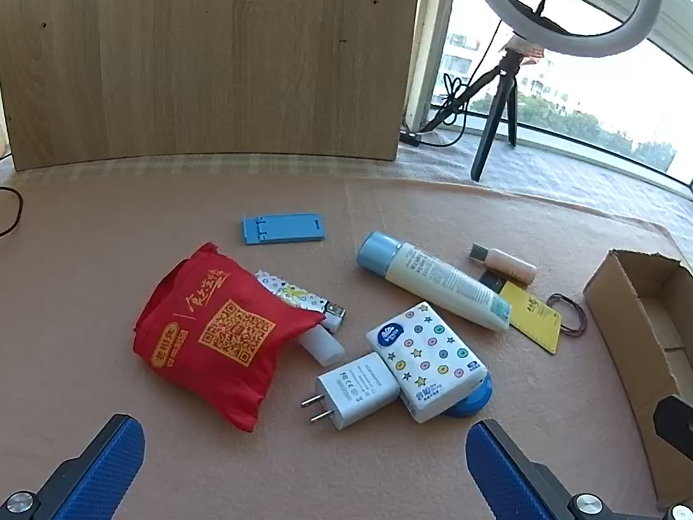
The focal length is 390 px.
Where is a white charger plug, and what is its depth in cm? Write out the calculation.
Location: (358, 388)
Edge pixels: (336, 366), (363, 418)
Span in the image = √((363 - 336)² + (418 - 366)²) = 59 px
True span ≈ 3.8 cm
Distance from the camera = focal length × true span / span in the image = 390 × 3.8 / 59 = 25.1 cm
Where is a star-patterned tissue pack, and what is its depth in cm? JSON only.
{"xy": [428, 359], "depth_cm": 24.7}
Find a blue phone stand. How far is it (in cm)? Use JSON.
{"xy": [284, 228], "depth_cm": 36.9}
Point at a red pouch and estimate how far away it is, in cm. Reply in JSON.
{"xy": [215, 337], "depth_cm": 23.7}
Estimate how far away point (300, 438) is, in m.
0.25
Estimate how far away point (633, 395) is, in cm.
26.1
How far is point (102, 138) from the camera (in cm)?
43.2
